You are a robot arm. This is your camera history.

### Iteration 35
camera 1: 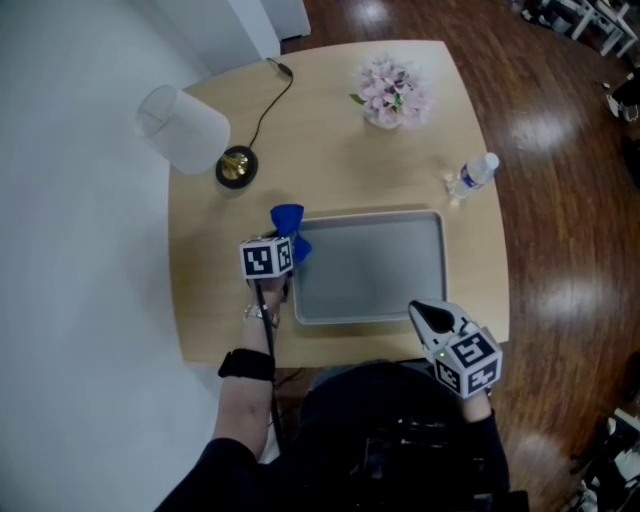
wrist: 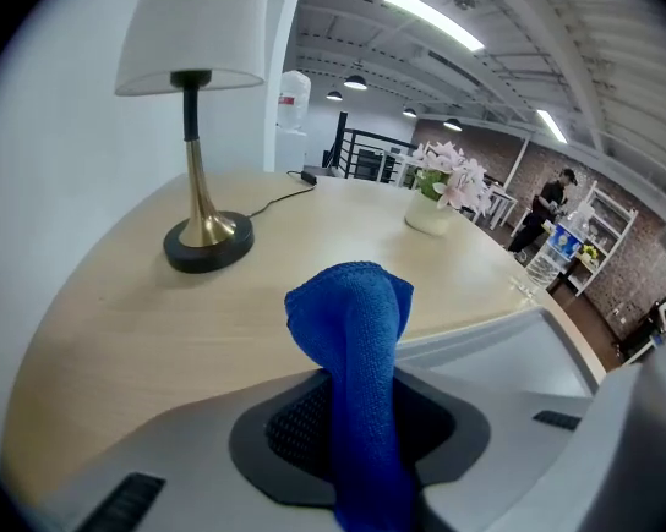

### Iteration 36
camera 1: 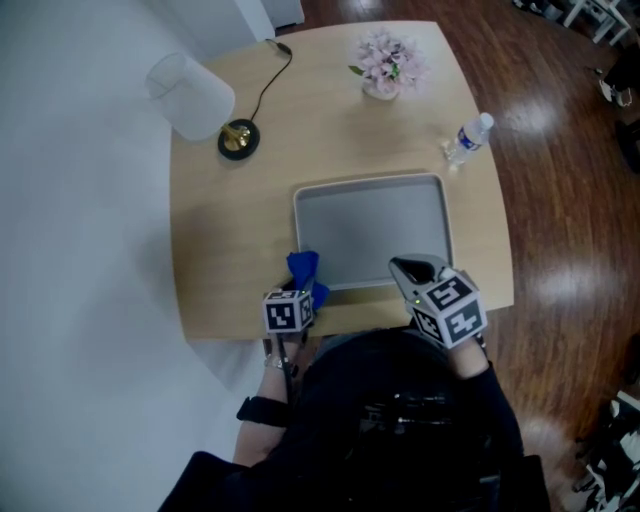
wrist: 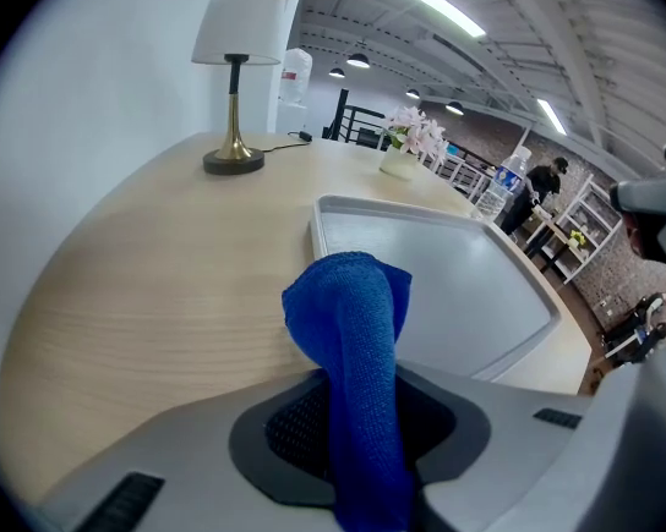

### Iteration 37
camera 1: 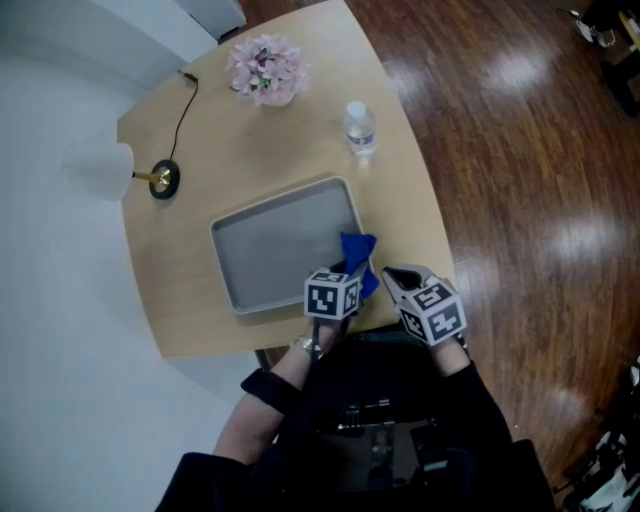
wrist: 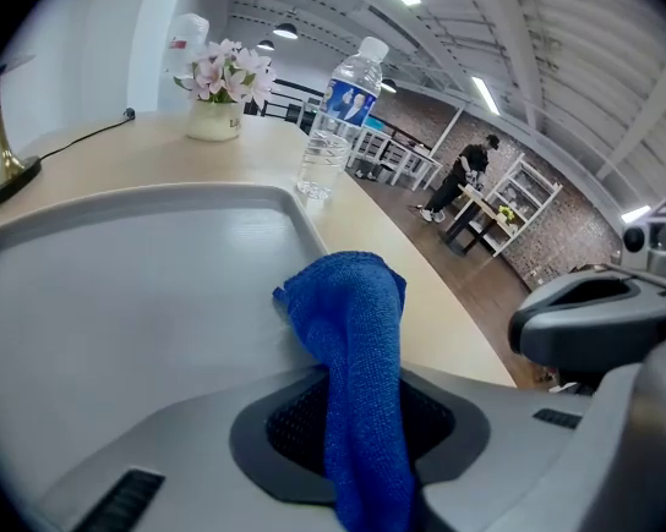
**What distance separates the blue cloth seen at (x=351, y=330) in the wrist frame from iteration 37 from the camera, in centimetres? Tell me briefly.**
Roughly 8.4 centimeters from the viewpoint.

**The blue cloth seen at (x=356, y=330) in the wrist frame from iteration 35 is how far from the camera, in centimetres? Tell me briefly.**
About 8.7 centimeters from the camera.

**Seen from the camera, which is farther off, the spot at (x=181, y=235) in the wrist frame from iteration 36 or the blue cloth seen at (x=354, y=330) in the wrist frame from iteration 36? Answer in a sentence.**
The spot at (x=181, y=235) in the wrist frame from iteration 36 is farther.

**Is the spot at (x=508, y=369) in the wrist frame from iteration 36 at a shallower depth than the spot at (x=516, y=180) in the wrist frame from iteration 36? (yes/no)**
yes

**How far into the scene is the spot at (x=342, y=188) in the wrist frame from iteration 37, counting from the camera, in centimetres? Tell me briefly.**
Maybe 34.3 centimeters.

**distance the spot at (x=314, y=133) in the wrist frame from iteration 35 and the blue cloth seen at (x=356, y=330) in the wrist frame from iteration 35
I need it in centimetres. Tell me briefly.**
Close to 561.6 centimeters.

